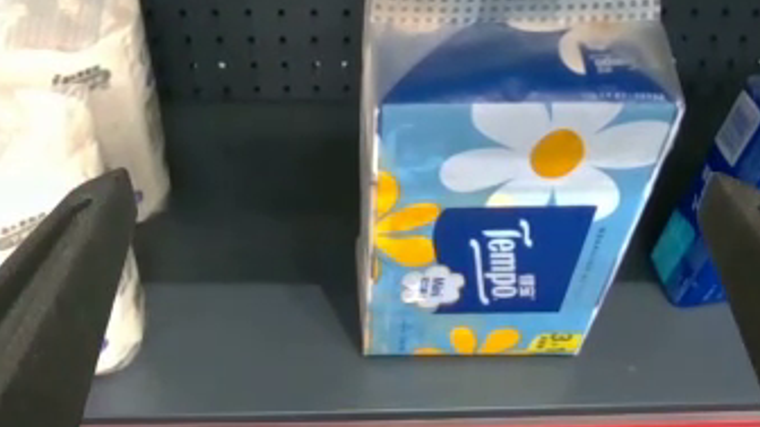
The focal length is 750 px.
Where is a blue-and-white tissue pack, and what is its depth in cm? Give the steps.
Location: (523, 93)
Endpoints: (363, 120), (677, 120)
Size in pixels = 677 − 363 = 314 px
True size ≈ 13.7 cm
Depth = focal length × true size ÷ size in pixels = 750 × 13.7 ÷ 314 = 32.7 cm
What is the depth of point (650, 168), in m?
0.341
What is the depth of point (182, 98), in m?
0.619
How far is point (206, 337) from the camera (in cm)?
46.7
